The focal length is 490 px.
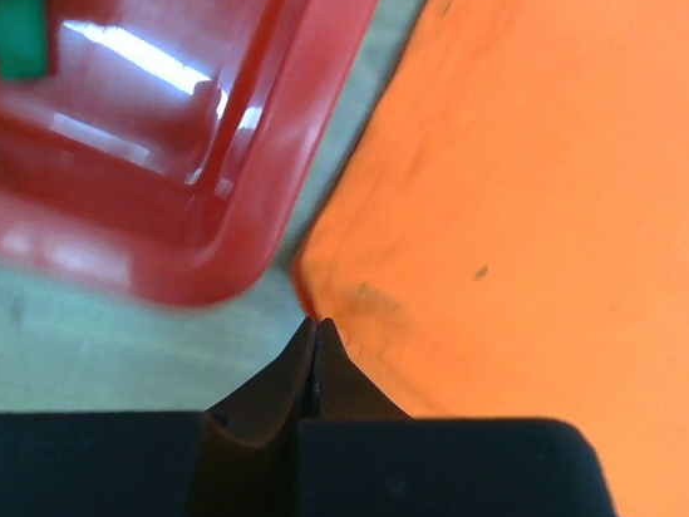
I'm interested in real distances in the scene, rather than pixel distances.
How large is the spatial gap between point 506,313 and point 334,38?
15.8cm

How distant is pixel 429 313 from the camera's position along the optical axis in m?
0.21

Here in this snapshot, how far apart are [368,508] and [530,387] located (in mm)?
228

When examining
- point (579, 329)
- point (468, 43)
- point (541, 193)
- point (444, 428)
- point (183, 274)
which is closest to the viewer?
point (444, 428)

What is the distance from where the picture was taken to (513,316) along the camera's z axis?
0.22 metres

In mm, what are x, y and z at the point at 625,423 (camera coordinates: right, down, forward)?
(149, 87, 258)

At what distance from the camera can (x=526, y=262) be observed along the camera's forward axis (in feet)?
0.71

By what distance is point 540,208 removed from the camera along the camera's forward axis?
21.3cm

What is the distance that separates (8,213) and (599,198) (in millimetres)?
218

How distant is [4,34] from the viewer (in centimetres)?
13.7

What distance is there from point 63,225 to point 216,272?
0.03m

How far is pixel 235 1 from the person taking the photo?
163 millimetres

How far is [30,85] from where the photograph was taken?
0.15 m

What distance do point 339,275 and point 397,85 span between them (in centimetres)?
7.5

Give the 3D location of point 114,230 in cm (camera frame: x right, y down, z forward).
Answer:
(-4.8, -0.6, 10.2)

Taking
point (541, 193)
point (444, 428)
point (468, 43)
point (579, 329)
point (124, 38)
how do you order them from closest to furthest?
1. point (444, 428)
2. point (124, 38)
3. point (468, 43)
4. point (541, 193)
5. point (579, 329)

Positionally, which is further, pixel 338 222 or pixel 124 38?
pixel 338 222

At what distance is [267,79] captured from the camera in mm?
170

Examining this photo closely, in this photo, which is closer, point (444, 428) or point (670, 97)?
point (444, 428)

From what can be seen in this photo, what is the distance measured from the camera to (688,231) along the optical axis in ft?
0.77

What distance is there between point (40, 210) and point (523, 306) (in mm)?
193

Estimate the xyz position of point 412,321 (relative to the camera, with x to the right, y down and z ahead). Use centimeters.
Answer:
(2.9, 2.7, 20.9)
